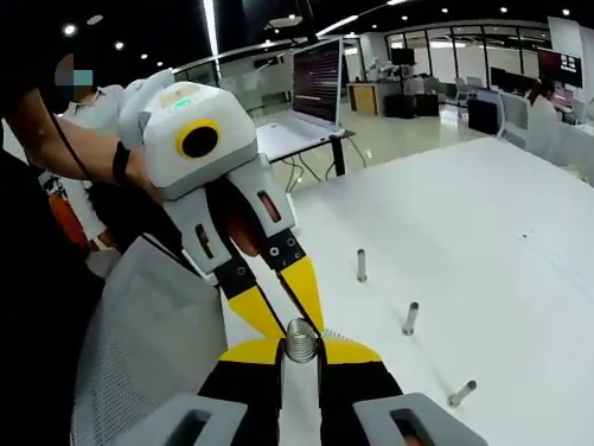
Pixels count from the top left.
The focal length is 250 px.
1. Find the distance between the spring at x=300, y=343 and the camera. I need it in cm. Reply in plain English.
11.0 centimetres, roughly.
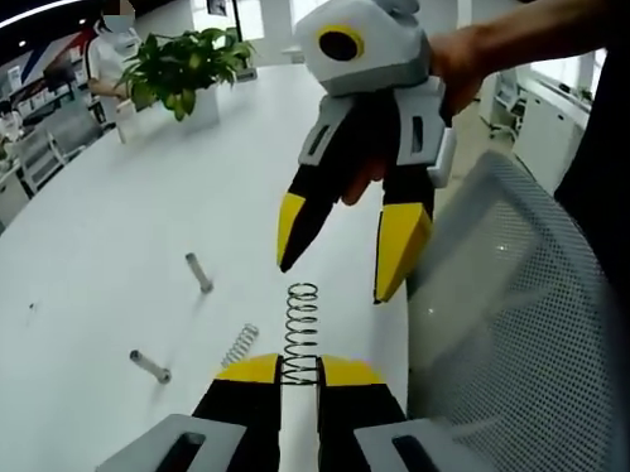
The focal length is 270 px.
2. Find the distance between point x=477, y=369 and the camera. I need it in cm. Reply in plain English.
20.9 centimetres, roughly.
